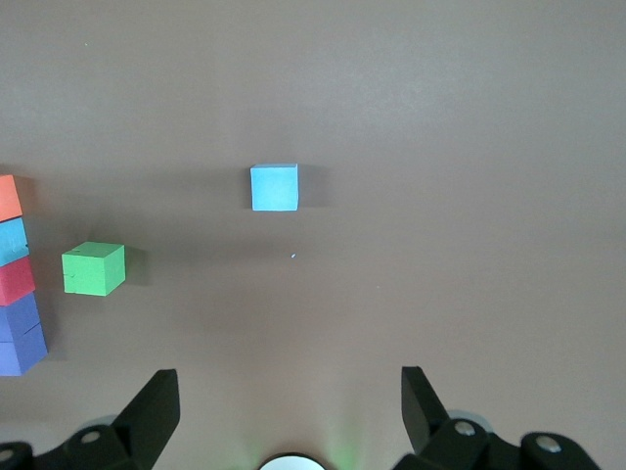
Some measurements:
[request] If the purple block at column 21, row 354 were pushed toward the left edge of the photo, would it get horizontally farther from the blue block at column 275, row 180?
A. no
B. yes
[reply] B
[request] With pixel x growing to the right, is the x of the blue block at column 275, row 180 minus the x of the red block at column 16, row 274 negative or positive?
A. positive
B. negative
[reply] A
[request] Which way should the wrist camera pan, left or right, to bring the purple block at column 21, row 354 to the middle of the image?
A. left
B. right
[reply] A
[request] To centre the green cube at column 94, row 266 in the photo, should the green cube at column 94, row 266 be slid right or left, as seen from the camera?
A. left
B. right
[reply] B
